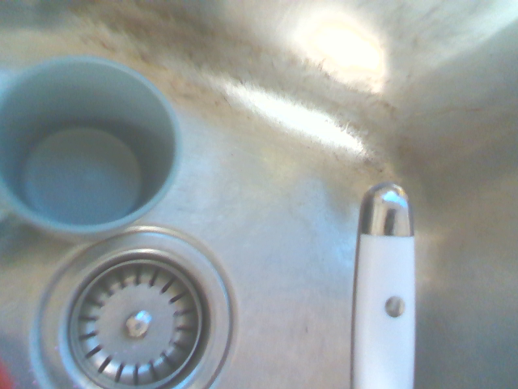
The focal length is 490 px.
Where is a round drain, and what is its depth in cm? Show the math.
Location: (137, 320)
Endpoints: (40, 307), (230, 307)
Span in pixels = 230 - 40 = 190 px
True span ≈ 11.7 cm
Distance = focal length · true span / span in pixels = 490 · 11.7 / 190 = 30.2 cm
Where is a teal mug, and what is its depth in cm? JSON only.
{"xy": [81, 145], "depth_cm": 32.2}
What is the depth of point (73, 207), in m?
0.313
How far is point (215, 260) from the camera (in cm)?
33.3
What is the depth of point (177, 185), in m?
0.337
